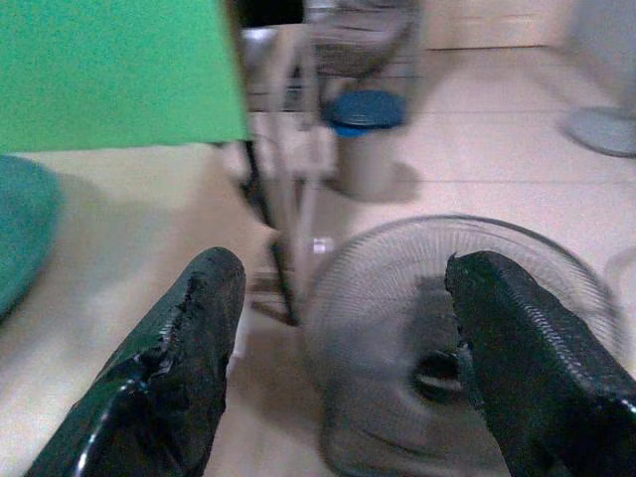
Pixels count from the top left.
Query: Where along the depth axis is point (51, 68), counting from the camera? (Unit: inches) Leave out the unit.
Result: 11.9
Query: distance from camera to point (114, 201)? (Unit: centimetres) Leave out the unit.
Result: 28.8
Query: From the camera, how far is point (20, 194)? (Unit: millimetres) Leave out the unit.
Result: 258
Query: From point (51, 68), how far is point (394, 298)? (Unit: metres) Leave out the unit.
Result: 0.461
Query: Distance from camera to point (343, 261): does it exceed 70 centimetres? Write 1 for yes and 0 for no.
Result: 0
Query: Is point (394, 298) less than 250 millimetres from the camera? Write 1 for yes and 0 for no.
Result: 0
